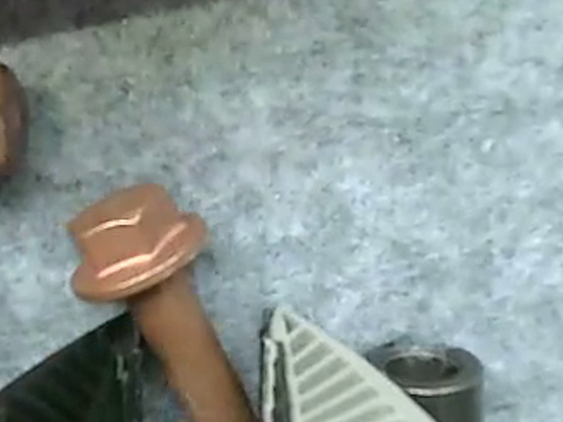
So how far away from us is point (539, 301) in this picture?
131 millimeters
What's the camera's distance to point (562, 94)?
125 millimeters
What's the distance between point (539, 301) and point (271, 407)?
49 millimeters
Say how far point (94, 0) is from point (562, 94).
71 millimeters
